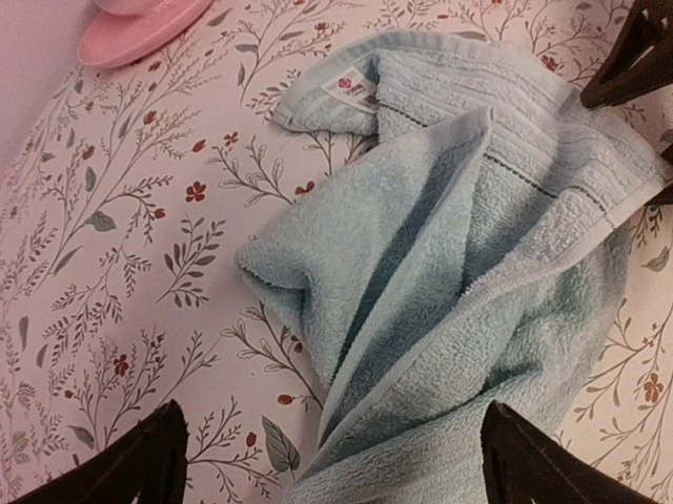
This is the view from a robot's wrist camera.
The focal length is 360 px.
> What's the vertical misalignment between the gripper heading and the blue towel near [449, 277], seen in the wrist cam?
0.7 centimeters up
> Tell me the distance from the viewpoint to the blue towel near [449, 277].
Roughly 15.8 centimeters
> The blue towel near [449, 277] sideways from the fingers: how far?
5.2 centimeters right
